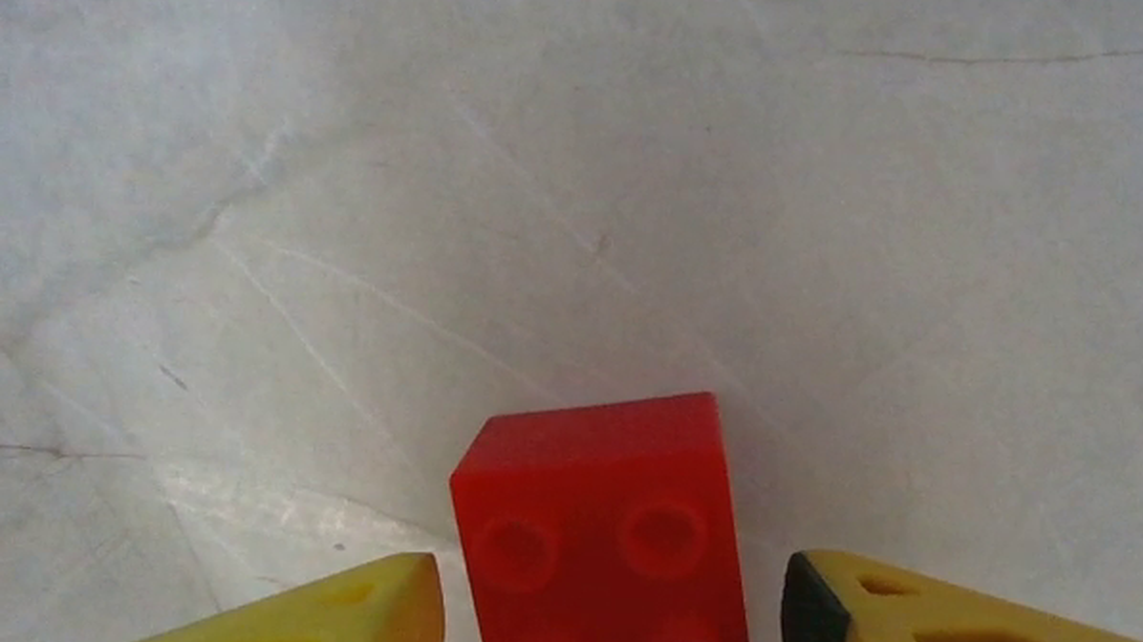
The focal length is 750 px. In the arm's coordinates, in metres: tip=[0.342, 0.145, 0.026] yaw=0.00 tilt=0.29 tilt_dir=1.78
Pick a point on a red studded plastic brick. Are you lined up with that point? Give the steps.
Red studded plastic brick: at (597, 522)
Where the gripper would land: (614, 593)
Gap right in the picture ≈ -0.001 m
Gap up in the picture ≈ 0.012 m
Picture right, in the arm's axes = (cos(yaw), sin(yaw)) = (cos(0.00), sin(0.00)) = (1.000, 0.000)
Picture up, in the arm's axes = (-sin(yaw), cos(yaw)) = (0.000, 1.000)
Move = gap right × picture right + gap up × picture up = -0.001 × (1.000, 0.000) + 0.012 × (0.000, 1.000) = (-0.001, 0.012) m
New position = tip + move = (0.342, 0.145) + (-0.001, 0.012) = (0.341, 0.157) m
Length of the move = √((-0.001)² + 0.012²) = 0.012 m
Lined up (within 0.02 m)? 0.012 < 0.02, so yes
